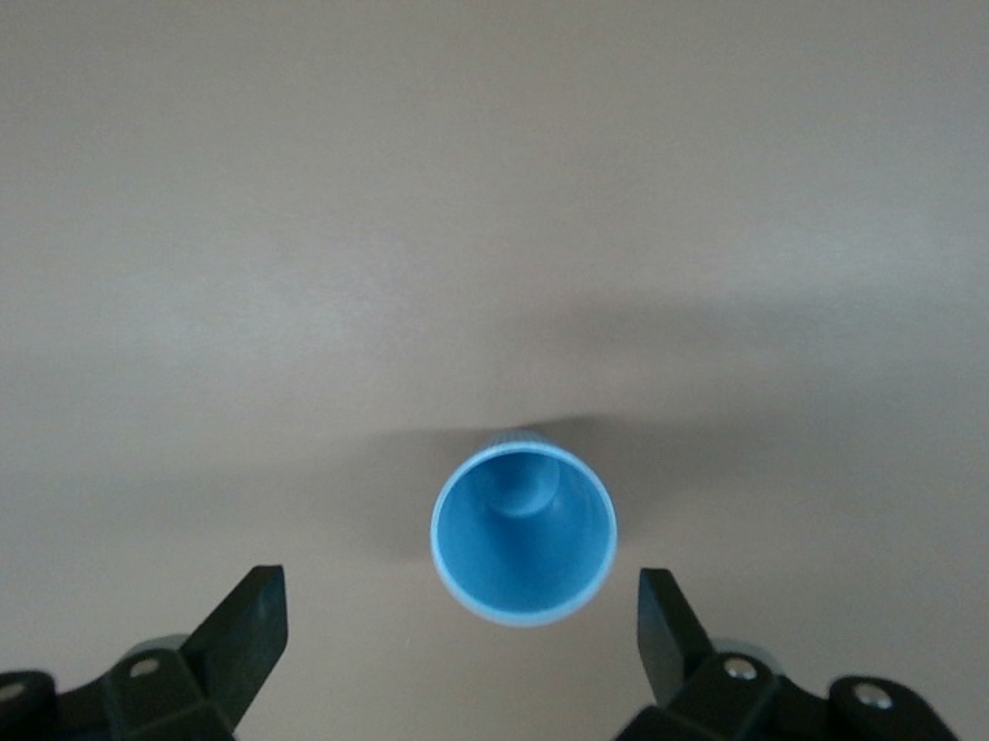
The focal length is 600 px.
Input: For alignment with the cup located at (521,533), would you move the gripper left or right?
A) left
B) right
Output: B
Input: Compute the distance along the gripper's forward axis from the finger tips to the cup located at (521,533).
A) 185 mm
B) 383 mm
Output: A
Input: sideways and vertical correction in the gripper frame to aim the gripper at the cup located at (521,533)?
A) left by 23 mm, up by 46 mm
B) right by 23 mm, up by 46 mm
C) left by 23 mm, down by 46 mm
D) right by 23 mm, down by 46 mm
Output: D
